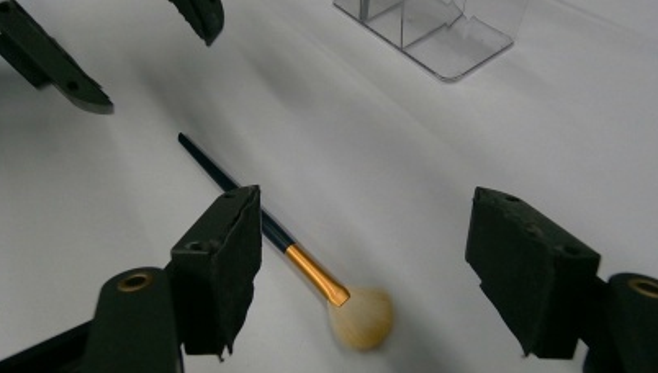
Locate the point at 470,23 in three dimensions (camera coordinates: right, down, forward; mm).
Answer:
(87, -100, 216)

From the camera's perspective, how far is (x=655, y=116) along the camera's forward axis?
0.579ft

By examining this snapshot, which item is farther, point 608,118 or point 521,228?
point 608,118

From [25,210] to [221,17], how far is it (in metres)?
0.169

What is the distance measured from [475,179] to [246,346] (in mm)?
129

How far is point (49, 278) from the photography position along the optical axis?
181mm

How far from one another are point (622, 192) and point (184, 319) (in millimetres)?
184

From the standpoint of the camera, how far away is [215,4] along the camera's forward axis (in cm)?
15.0

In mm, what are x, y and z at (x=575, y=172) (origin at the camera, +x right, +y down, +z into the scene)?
(116, -7, 166)

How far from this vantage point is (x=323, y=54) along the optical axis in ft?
0.794

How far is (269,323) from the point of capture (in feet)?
0.498

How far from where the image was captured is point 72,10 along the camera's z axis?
333 mm

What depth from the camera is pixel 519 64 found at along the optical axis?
209 millimetres

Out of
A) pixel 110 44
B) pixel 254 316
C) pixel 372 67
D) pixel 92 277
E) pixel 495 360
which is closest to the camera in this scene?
pixel 495 360

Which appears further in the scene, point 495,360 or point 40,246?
point 40,246

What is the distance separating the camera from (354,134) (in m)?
0.200

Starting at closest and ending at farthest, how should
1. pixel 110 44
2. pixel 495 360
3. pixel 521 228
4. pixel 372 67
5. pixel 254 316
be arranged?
pixel 521 228, pixel 495 360, pixel 254 316, pixel 372 67, pixel 110 44

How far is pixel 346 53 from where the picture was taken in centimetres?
23.9

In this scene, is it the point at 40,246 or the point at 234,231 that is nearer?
the point at 234,231

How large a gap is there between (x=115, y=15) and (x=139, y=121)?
6.04 inches

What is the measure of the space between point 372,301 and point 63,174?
0.675 ft

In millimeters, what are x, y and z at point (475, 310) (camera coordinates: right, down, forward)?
(58, 49, 141)

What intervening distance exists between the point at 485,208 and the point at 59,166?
0.824 ft
